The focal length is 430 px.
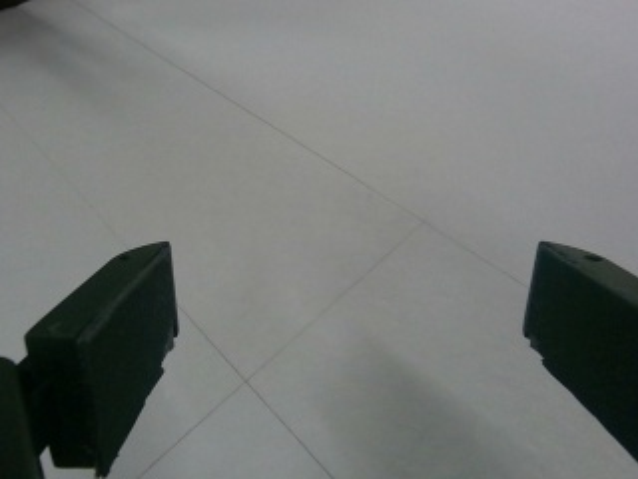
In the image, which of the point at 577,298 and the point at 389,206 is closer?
the point at 577,298

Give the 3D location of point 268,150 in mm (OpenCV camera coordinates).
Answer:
(-25, -43, 211)

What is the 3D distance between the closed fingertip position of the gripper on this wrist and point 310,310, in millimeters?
48

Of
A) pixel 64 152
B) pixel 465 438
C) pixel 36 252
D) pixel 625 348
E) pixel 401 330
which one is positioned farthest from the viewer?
pixel 64 152

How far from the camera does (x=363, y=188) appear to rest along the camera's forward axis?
19.2cm

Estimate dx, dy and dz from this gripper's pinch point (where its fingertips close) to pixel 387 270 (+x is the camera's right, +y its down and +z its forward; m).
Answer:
(0.020, 0.003, 0.053)

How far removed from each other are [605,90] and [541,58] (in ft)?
0.132

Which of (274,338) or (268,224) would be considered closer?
(274,338)

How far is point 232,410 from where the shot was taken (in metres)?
0.135

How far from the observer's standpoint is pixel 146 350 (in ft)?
0.252

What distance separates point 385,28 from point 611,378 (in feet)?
0.855

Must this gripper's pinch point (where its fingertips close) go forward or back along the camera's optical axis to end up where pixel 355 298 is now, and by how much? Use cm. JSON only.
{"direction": "forward", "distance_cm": 4.6}

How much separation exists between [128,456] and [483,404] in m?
0.109

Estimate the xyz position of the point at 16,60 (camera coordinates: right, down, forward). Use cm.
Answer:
(-19.6, -11.6, 27.4)

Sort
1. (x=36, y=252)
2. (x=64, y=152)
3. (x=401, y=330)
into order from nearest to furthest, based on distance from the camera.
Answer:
(x=401, y=330) < (x=36, y=252) < (x=64, y=152)

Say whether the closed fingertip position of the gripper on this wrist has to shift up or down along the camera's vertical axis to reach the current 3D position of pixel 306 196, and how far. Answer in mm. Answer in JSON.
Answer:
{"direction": "up", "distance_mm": 27}

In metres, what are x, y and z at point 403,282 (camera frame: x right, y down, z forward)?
(0.031, 0.016, 0.162)

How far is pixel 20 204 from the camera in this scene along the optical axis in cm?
19.5

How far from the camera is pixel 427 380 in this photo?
0.138m

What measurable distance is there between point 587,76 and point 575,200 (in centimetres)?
9.8

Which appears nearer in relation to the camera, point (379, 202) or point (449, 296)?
point (449, 296)

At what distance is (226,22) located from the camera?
0.294 metres

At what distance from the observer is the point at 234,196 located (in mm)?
193

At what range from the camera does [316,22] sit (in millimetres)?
289

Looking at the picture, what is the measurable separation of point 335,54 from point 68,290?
0.197 metres

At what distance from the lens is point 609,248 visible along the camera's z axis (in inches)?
6.54

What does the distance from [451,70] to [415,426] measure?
19.6cm
